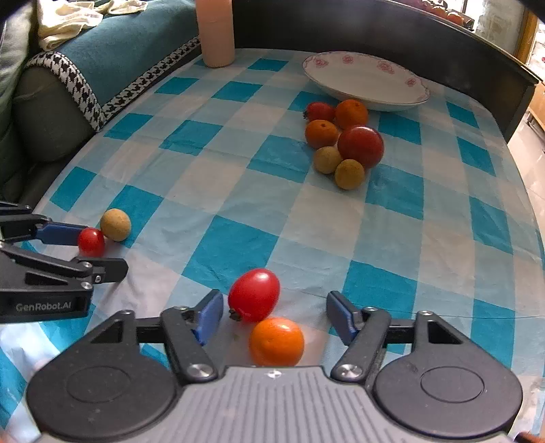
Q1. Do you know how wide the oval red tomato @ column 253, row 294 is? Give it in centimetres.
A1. 2.9 centimetres

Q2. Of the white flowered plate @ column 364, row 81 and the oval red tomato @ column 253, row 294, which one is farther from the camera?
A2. the white flowered plate

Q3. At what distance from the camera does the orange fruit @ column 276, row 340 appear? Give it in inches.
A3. 4.8 inches

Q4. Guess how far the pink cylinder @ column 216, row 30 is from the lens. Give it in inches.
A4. 11.8 inches

